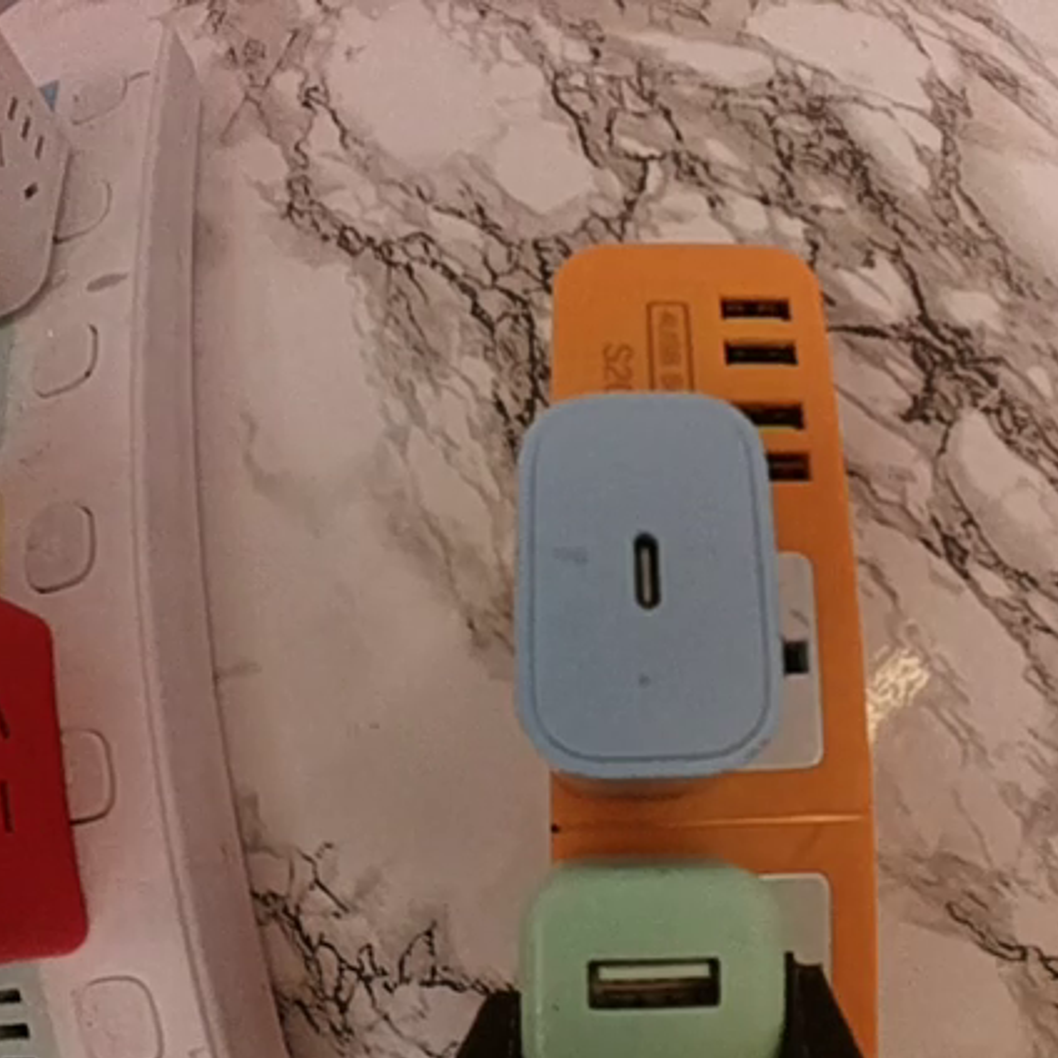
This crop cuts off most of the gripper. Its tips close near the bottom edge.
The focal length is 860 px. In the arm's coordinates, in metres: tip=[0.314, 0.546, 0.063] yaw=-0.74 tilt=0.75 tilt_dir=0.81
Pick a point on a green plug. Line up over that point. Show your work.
Green plug: at (652, 1011)
Spot straight below the gripper: (628, 1029)
Error right in the image ≈ 0.002 m
Error up in the image ≈ 0.006 m
Image right, in the arm's axes = (cos(yaw), sin(yaw)) = (cos(-0.74), sin(-0.74)) = (0.738, -0.674)
Image up, in the arm's axes = (-sin(yaw), cos(yaw)) = (0.674, 0.738)
Move = error right * image right + error up * image up = 0.002 * (0.738, -0.674) + 0.006 * (0.674, 0.738) = (0.006, 0.003) m
Goal = tip + move = (0.314, 0.546) + (0.006, 0.003) = (0.320, 0.549) m
Distance to move = sqrt(0.006^2 + 0.003^2) = 0.007 m
Already lined up (within 0.02 m)? 0.007 < 0.02, so yes
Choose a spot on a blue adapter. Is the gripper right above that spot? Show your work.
Blue adapter: at (645, 587)
Spot straight below the gripper: (628, 1029)
Error right in the image ≈ 0.003 m
Error up in the image ≈ 0.049 m
Image right, in the arm's axes = (cos(yaw), sin(yaw)) = (cos(-0.74), sin(-0.74)) = (0.738, -0.674)
Image up, in the arm's axes = (-sin(yaw), cos(yaw)) = (0.674, 0.738)
Move = error right * image right + error up * image up = 0.003 * (0.738, -0.674) + 0.049 * (0.674, 0.738) = (0.035, 0.034) m
Goal = tip + move = (0.314, 0.546) + (0.035, 0.034) = (0.349, 0.580) m
Distance to move = sqrt(0.035^2 + 0.034^2) = 0.049 m
Lined up (within 0.02 m)? 0.049 >= 0.02, so no
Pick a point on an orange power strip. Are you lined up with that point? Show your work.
Orange power strip: at (689, 325)
Spot straight below the gripper: (628, 1029)
Error right in the image ≈ 0.014 m
Error up in the image ≈ 0.109 m
Image right, in the arm's axes = (cos(yaw), sin(yaw)) = (cos(-0.74), sin(-0.74)) = (0.738, -0.674)
Image up, in the arm's axes = (-sin(yaw), cos(yaw)) = (0.674, 0.738)
Move = error right * image right + error up * image up = 0.014 * (0.738, -0.674) + 0.109 * (0.674, 0.738) = (0.084, 0.071) m
Goal = tip + move = (0.314, 0.546) + (0.084, 0.071) = (0.398, 0.617) m
Distance to move = sqrt(0.084^2 + 0.071^2) = 0.110 m
Lined up (within 0.02 m)? 0.110 >= 0.02, so no
